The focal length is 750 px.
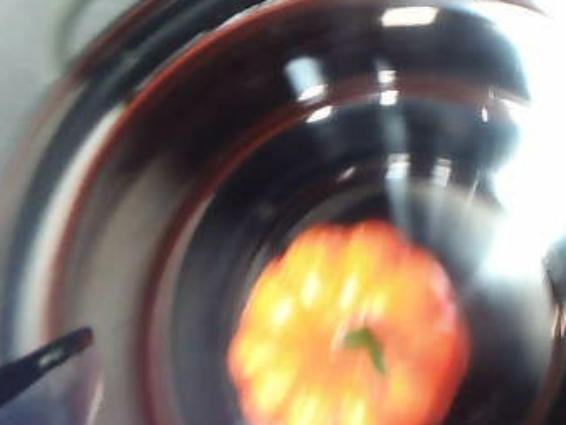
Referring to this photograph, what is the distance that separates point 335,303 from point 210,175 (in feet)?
0.23

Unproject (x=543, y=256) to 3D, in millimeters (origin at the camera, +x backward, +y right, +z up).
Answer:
(-292, 103, -17)

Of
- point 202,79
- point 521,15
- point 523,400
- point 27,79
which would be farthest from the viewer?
point 27,79

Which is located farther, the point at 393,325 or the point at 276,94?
the point at 276,94

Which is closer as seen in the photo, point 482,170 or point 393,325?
point 393,325

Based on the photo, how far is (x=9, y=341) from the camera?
0.768 feet

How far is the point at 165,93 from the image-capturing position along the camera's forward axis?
25.0 centimetres

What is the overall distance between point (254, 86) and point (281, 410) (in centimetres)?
11.0

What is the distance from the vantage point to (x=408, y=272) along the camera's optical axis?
0.24m

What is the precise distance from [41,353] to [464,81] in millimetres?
190

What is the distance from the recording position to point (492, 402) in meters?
0.28

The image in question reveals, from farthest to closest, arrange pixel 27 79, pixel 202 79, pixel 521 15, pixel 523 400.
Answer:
pixel 27 79 → pixel 523 400 → pixel 202 79 → pixel 521 15

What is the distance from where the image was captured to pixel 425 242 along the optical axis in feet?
1.02

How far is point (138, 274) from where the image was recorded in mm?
261

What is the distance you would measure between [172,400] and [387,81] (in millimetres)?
137

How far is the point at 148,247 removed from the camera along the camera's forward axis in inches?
10.34

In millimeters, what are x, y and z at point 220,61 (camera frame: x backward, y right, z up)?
(-253, -20, 50)

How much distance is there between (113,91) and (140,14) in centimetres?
2.6

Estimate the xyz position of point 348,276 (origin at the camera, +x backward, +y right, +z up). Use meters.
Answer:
(-0.240, 0.021, -0.020)

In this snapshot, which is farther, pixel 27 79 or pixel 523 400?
pixel 27 79

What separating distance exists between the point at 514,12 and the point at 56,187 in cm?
15.3

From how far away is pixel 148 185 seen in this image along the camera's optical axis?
0.26m

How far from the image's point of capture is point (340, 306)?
23.7 centimetres
